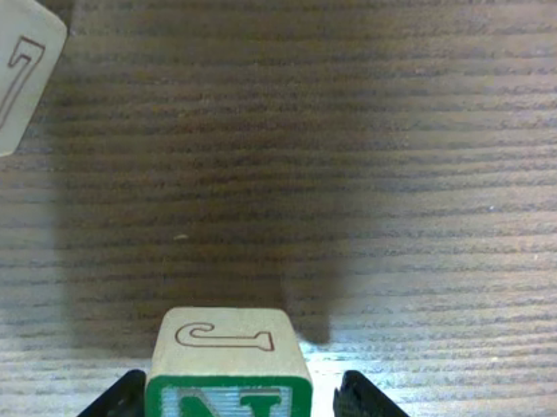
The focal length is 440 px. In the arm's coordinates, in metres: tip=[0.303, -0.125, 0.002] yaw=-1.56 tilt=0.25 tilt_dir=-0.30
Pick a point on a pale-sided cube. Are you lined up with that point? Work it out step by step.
Pale-sided cube: pixel (228, 384)
Spot straight below the gripper: (235, 395)
Offset right in the image ≈ -0.002 m
Offset up in the image ≈ 0.013 m
Image right, in the arm's axes = (cos(yaw), sin(yaw)) = (cos(-1.56), sin(-1.56)) = (0.011, -1.000)
Image up, in the arm's axes = (-sin(yaw), cos(yaw)) = (1.000, 0.011)
Move = offset right × image right + offset up × image up = -0.002 × (0.011, -1.000) + 0.013 × (1.000, 0.011) = (0.013, 0.002) m
New position = tip + move = (0.303, -0.125) + (0.013, 0.002) = (0.316, -0.123) m
Distance to move = √(0.013² + 0.002²) = 0.013 m
Lined up (within 0.02 m)? 0.013 < 0.02, so yes
